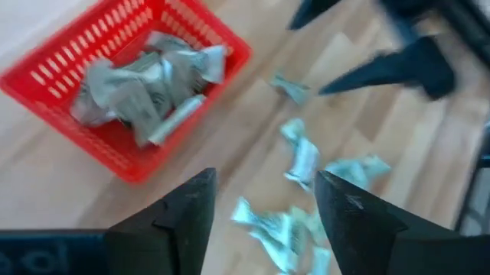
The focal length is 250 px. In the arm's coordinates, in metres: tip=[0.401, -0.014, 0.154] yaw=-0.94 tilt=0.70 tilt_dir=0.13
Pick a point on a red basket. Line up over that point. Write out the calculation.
Red basket: at (108, 33)
Going straight down, the gripper lands at: (201, 194)
Error right in the picture ≈ -0.094 m
Error up in the picture ≈ 0.132 m
Picture right, in the arm's axes = (cos(yaw), sin(yaw)) = (cos(-0.94), sin(-0.94)) = (0.590, -0.808)
Picture up, in the arm's axes = (-sin(yaw), cos(yaw)) = (0.808, 0.590)
Move = error right × picture right + error up × picture up = -0.094 × (0.590, -0.808) + 0.132 × (0.808, 0.590) = (0.051, 0.154) m
Target = tip + move = (0.401, -0.014) + (0.051, 0.154) = (0.452, 0.140) m
Length of the move = √(0.051² + 0.154²) = 0.162 m
Already lined up (within 0.02 m)? 0.162 ≥ 0.02, so no
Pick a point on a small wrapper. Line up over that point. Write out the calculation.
Small wrapper: at (300, 174)
Going straight down, the gripper lands at: (201, 194)
Error right in the picture ≈ 0.104 m
Error up in the picture ≈ 0.022 m
Picture right, in the arm's axes = (cos(yaw), sin(yaw)) = (cos(-0.94), sin(-0.94)) = (0.590, -0.808)
Picture up, in the arm's axes = (-sin(yaw), cos(yaw)) = (0.808, 0.590)
Move = error right × picture right + error up × picture up = 0.104 × (0.590, -0.808) + 0.022 × (0.808, 0.590) = (0.079, -0.071) m
Target = tip + move = (0.401, -0.014) + (0.079, -0.071) = (0.480, -0.085) m
Length of the move = √(0.079² + (-0.071)²) = 0.106 m
Already lined up (within 0.02 m)? 0.106 ≥ 0.02, so no
